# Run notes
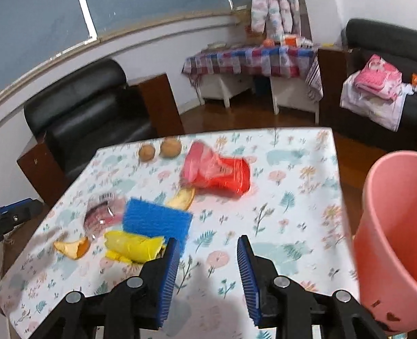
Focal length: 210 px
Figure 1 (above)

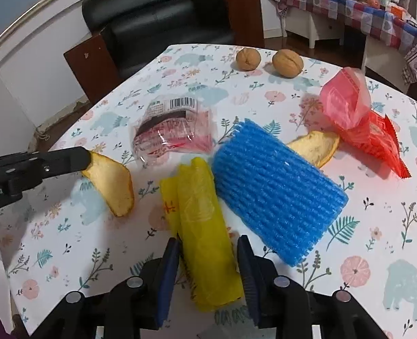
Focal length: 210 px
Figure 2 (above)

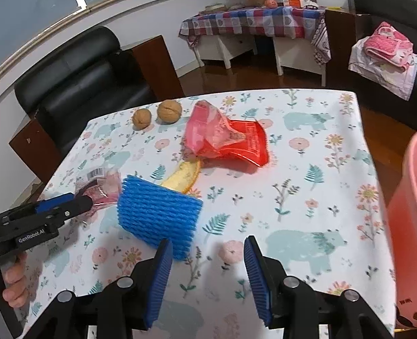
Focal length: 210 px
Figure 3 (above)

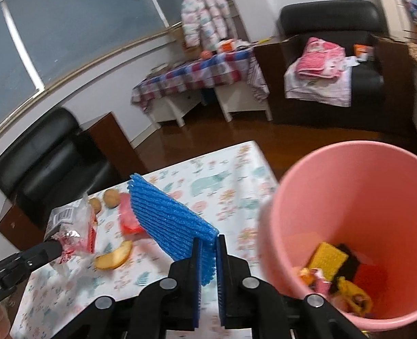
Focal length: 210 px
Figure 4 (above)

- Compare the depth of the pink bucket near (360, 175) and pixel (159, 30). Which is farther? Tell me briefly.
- My answer is pixel (159, 30).
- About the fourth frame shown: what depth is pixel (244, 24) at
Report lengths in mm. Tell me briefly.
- About 1492 mm.
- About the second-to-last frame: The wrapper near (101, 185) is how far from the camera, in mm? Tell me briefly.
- Roughly 219 mm.
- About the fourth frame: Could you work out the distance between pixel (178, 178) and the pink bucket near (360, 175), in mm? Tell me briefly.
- 293 mm or so.
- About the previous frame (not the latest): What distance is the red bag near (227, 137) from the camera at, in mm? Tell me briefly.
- The camera is 230 mm from the red bag near (227, 137).
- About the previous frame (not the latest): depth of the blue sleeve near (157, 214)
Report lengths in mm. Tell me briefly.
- It's roughly 179 mm from the lens.
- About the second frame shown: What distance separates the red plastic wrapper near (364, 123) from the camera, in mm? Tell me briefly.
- I'd estimate 113 mm.
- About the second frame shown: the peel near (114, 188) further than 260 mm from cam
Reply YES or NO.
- NO
